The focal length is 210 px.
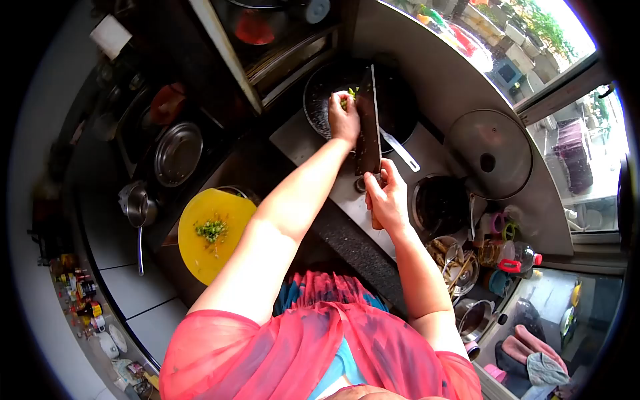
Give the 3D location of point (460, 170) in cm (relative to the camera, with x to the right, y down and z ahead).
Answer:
(48.4, -12.0, 59.0)

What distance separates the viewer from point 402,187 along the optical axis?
33.4 centimetres

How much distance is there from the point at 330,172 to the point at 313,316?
9.35 inches

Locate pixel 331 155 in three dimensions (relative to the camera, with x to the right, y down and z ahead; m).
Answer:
(0.018, -0.084, 0.350)

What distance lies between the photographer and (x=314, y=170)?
1.088 ft

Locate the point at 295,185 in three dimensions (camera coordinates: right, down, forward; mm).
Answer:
(-41, -30, 319)

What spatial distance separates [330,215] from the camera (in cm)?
62.4

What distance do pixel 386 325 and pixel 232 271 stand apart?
22.7cm

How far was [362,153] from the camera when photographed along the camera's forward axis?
392 mm

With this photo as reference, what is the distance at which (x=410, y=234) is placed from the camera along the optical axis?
12.63 inches

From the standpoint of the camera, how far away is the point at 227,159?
0.667 meters

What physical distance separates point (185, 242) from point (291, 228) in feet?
1.820

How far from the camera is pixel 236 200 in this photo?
0.649 m

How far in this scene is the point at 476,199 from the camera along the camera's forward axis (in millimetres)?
689

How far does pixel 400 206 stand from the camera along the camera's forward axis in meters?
0.322
